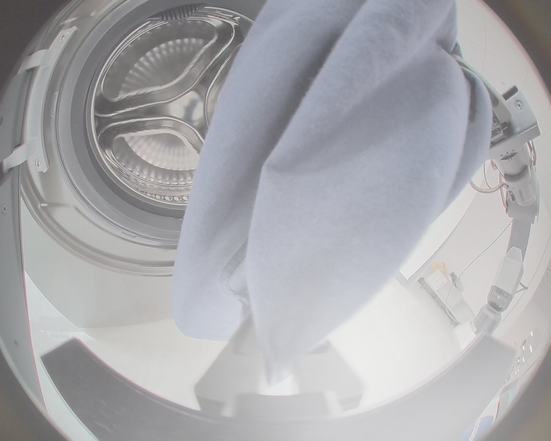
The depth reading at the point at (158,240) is 0.163 m.
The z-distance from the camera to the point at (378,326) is 0.640 m.
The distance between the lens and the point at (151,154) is 0.296 m.
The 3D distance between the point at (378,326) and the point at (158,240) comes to 1.067 m.
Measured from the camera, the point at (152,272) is 0.181 m away.
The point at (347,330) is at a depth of 0.547 m.
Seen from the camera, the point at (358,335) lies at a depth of 0.537 m.
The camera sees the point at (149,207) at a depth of 0.178 m.
